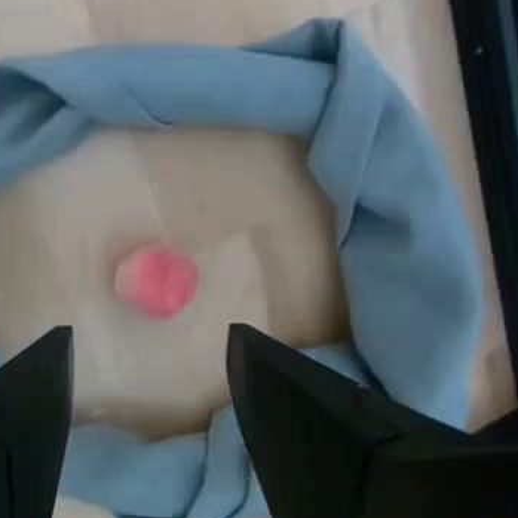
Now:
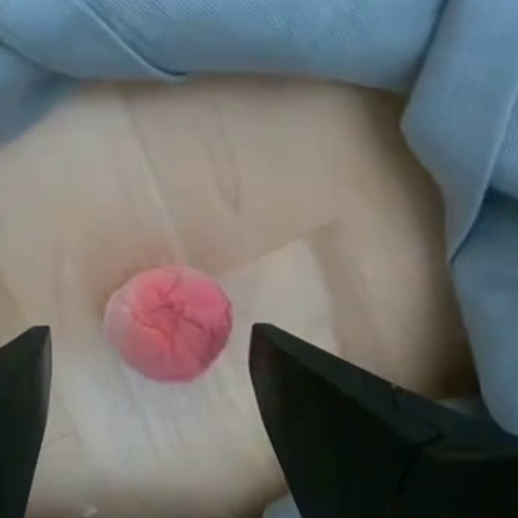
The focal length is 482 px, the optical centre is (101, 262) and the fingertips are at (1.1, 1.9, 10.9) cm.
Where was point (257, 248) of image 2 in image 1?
[215, 235]
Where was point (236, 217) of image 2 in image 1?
[202, 215]
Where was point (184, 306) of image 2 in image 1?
[168, 273]
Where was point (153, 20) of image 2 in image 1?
[158, 92]
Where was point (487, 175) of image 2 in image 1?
[354, 196]
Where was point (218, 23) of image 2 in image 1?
[199, 95]
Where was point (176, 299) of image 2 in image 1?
[163, 268]
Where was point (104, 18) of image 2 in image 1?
[130, 92]
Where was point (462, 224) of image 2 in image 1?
[343, 226]
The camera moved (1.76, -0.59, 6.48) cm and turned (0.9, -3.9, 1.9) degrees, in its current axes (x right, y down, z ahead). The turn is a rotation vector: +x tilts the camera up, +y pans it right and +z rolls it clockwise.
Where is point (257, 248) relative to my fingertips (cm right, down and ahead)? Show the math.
In image 1: (215, 235)
Lens distortion: small
Corrected for the turn = (215, 235) rotated by (-0.9, 3.9, -1.9) degrees = (249, 238)
Parallax in y = 238 - 248 = -10 px
Pixels from centre = 238 - 262 = -24 px
Depth = (focal length * move down - pixels from centre * move ahead) / parallax = (482 * (-0.59) - (-24) * 6.48) / (-10) = (-284.38 - (-155.52)) / (-10) = -128.86 / (-10) = 12.9 cm
Right of the camera = (x - centre x) * depth / focal length = (257 - 101) * 12.9 / 482 = 4.2 cm
Down from the camera = (y - centre y) * depth / focal length = (248 - 262) * 12.9 / 482 = -0.4 cm
Offset = (right, down, depth) - fingertips = (4.2, -0.4, 12.9) - (1.1, 1.9, 10.9) = (3.1, -2.3, 2.0) cm
Between the fingers? no
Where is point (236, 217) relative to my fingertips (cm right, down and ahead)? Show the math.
In image 1: (202, 215)
Lens distortion: small
Corrected for the turn = (202, 215) rotated by (-0.9, 3.9, -1.9) degrees = (235, 218)
Parallax in x = 235 - 236 = -1 px, too small to triangulate
Depth by eye ~ 13.3 cm
Right of the camera = (x - centre x) * depth / focal length = (236 - 101) * 13.3 / 482 = 3.7 cm
Down from the camera = (y - centre y) * depth / focal length = (217 - 262) * 13.3 / 482 = -1.2 cm
Offset = (right, down, depth) - fingertips = (3.7, -1.2, 13.3) - (1.1, 1.9, 10.9) = (2.6, -3.1, 2.4) cm
Between the fingers? no
